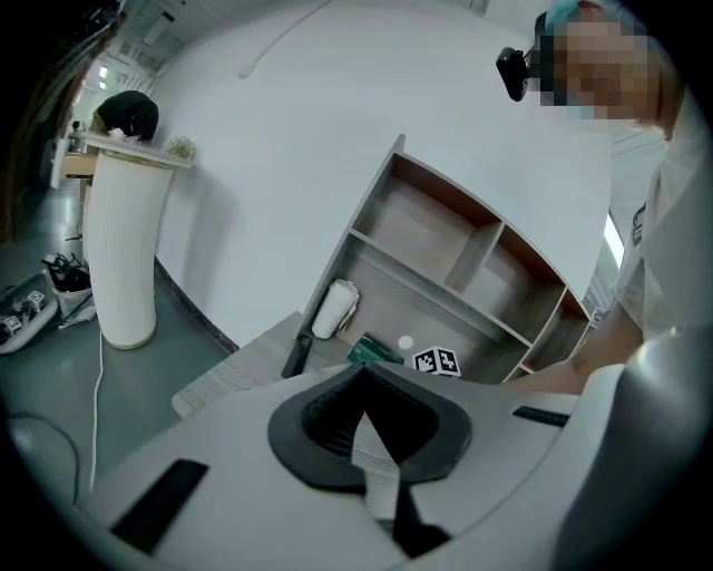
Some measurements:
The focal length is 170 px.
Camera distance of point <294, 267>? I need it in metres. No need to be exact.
Close to 0.57 metres.
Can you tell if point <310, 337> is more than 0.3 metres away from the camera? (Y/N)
Y.
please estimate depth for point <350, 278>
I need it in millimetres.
Approximately 536 millimetres.
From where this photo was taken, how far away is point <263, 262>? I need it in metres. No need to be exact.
0.59 metres.
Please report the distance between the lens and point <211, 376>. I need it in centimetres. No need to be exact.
Maybe 24 centimetres.
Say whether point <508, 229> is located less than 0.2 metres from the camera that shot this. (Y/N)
N.
